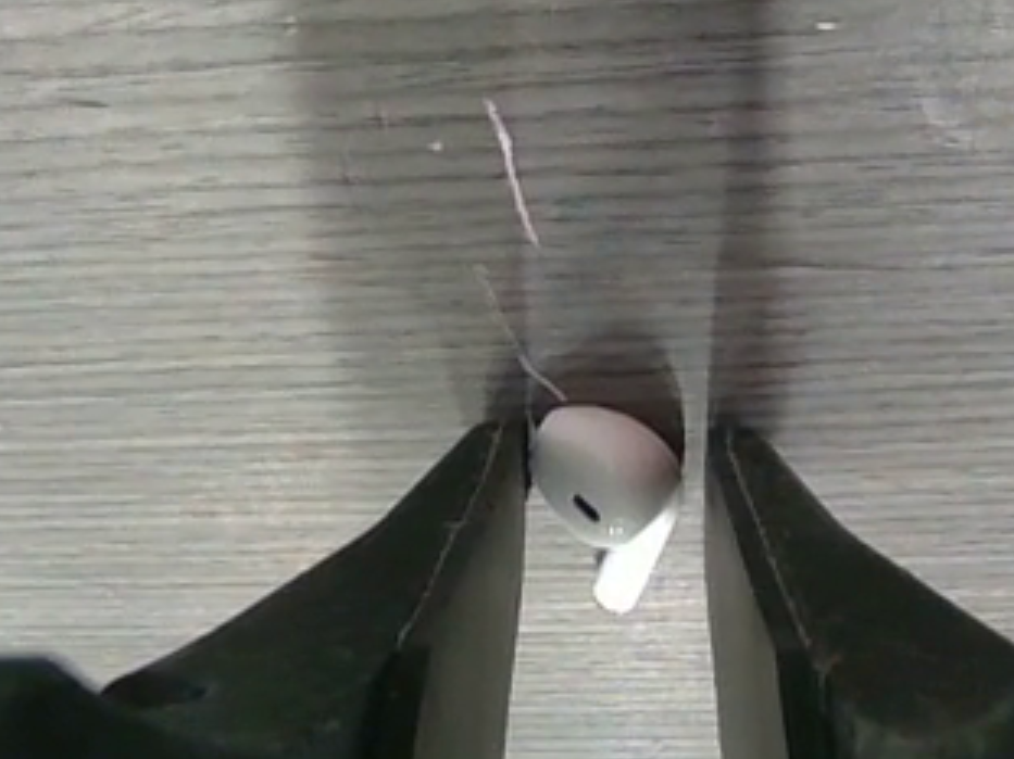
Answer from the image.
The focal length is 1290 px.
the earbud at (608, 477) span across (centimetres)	1.5
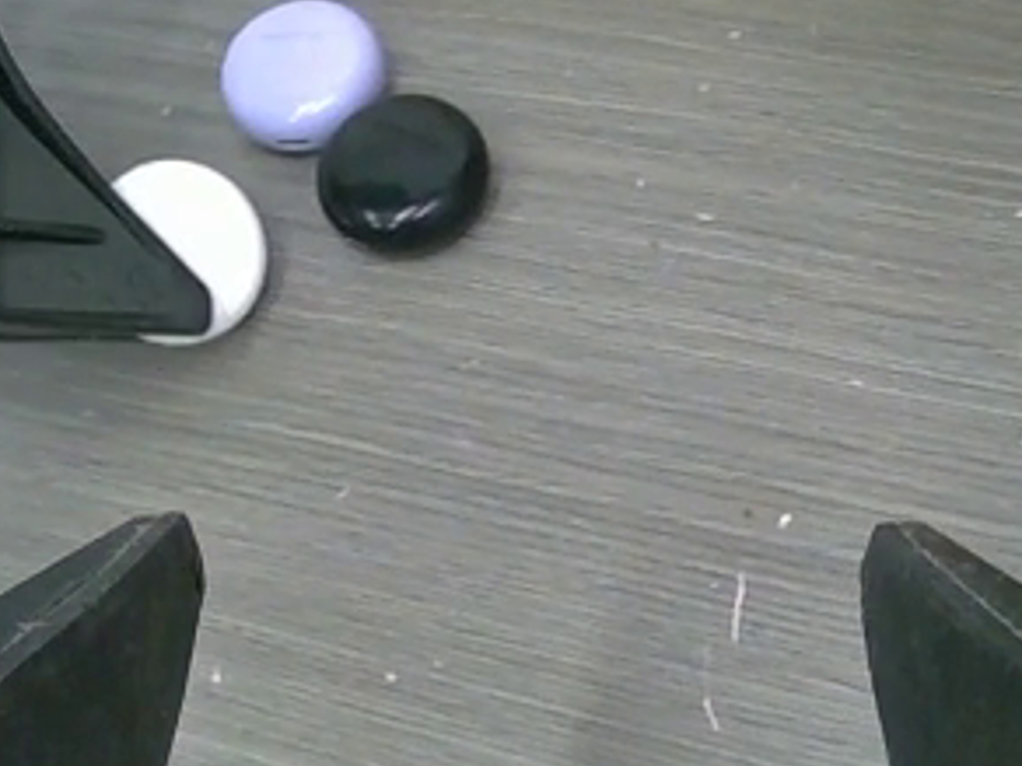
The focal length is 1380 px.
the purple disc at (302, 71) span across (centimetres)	4.7
